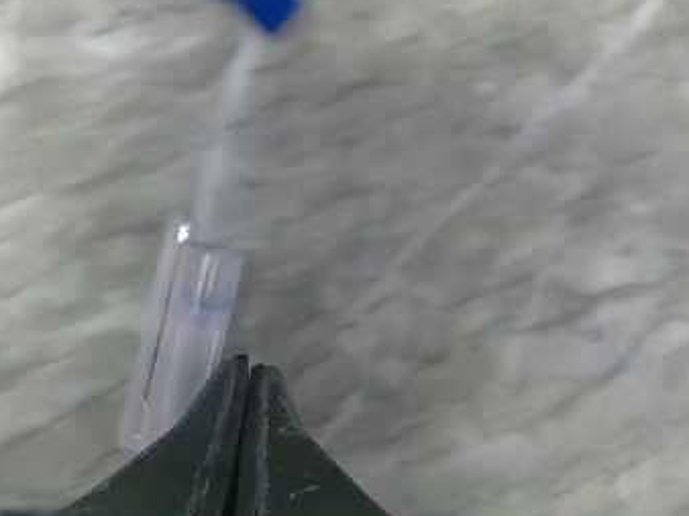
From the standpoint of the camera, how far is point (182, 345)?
14.7 cm

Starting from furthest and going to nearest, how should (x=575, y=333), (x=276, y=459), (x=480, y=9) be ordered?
(x=575, y=333), (x=480, y=9), (x=276, y=459)

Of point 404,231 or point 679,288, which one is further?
point 679,288

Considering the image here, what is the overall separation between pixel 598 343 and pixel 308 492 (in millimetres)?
115

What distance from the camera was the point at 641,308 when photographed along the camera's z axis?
0.608 feet

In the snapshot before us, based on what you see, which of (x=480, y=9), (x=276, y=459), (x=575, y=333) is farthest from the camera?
(x=575, y=333)

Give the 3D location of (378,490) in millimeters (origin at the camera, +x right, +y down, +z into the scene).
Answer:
(7, 49, 167)

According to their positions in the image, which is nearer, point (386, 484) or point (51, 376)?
point (51, 376)

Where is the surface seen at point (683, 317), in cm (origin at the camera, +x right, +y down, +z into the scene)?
(7.8, 1.4, 19.0)

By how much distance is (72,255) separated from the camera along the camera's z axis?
138 millimetres

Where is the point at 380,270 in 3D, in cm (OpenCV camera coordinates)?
(0.7, 0.3, 16.0)

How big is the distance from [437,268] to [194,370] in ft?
0.17

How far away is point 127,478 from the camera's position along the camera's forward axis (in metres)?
0.09

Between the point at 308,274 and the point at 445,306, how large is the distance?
31mm

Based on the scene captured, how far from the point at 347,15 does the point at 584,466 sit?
11.4 cm

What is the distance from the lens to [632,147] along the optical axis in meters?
0.18

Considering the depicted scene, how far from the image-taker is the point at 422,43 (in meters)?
0.16

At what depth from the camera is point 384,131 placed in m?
0.16

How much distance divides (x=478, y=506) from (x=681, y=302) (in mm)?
67

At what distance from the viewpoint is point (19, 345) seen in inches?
5.38

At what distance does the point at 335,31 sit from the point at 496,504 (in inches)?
4.23

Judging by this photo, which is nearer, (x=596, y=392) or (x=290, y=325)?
(x=290, y=325)

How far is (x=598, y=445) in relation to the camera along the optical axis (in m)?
0.19
